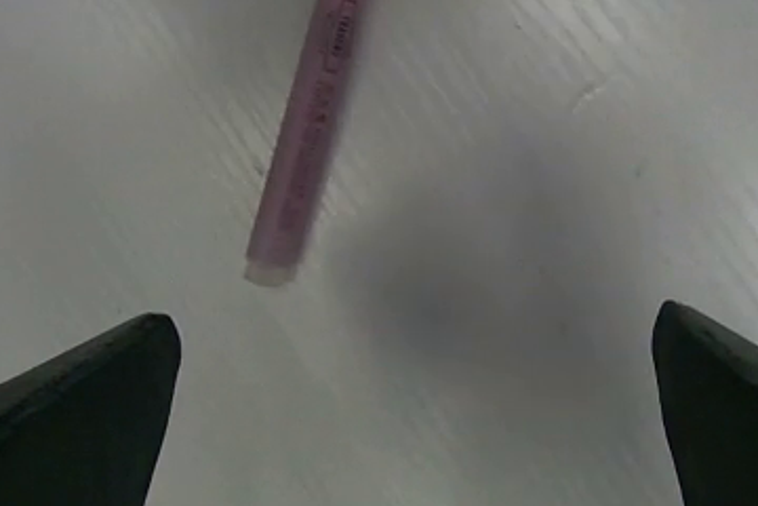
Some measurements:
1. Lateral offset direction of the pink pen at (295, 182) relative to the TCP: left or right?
left
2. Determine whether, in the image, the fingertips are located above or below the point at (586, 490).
above
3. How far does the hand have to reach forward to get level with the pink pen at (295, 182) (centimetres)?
5.6
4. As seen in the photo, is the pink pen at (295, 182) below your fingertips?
no
